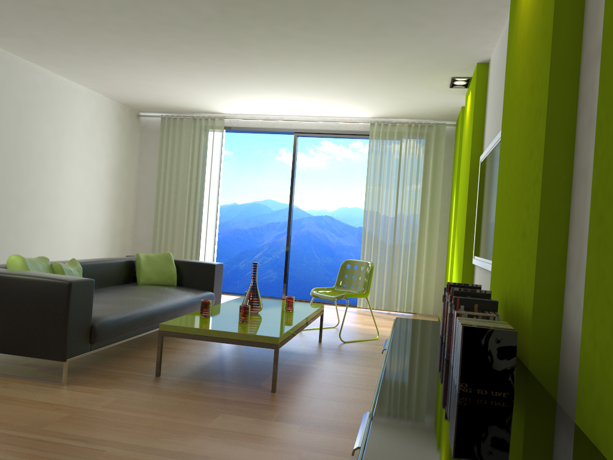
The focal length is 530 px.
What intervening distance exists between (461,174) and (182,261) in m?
3.08

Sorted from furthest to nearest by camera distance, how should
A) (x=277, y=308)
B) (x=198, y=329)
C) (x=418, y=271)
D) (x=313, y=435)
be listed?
(x=418, y=271), (x=277, y=308), (x=198, y=329), (x=313, y=435)

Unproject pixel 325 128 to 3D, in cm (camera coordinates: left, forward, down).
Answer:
(-28, 756, -145)

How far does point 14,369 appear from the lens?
11.2 feet

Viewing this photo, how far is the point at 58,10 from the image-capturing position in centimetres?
425

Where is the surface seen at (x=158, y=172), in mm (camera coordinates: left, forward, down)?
(2216, 7940, -864)

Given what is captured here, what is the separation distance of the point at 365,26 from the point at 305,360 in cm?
265

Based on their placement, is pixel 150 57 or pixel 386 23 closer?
pixel 386 23

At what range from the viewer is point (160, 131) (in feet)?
26.0

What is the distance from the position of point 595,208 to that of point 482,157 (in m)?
3.29

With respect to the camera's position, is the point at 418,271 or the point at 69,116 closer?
the point at 69,116

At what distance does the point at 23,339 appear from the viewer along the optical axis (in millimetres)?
3180

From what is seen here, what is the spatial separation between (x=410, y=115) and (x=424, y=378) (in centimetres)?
577

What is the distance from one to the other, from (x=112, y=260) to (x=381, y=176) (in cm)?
381

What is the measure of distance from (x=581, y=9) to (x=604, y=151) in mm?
902

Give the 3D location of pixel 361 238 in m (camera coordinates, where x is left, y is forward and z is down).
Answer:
(-1.41, 13.64, 0.21)

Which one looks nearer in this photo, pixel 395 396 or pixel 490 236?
pixel 395 396

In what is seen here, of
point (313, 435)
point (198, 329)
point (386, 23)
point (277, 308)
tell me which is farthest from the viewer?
point (277, 308)

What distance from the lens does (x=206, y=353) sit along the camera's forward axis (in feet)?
13.8

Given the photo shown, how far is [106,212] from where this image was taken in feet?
24.2

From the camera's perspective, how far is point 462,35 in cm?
415

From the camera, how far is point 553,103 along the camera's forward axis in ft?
6.27

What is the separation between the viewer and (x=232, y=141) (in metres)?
13.6
